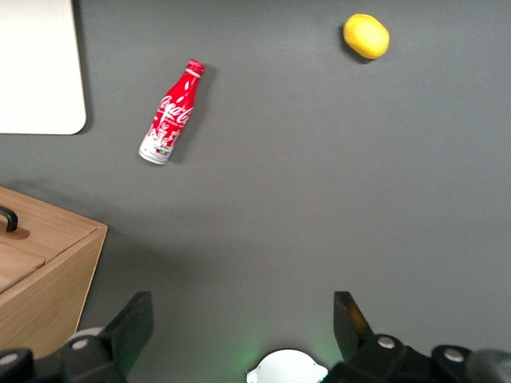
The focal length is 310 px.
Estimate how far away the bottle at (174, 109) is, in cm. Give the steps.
Actual size ≈ 18.5 cm
Opposite edges: (149, 160), (198, 62)
Apparent size = √((198 − 149)² + (160 − 62)²) = 110 px
Depth = focal length × actual size / apparent size = 310 × 18.5 / 110 = 52.1 cm
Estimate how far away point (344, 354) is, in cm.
11.8
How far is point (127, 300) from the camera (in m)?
0.660
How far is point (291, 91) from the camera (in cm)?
55.6
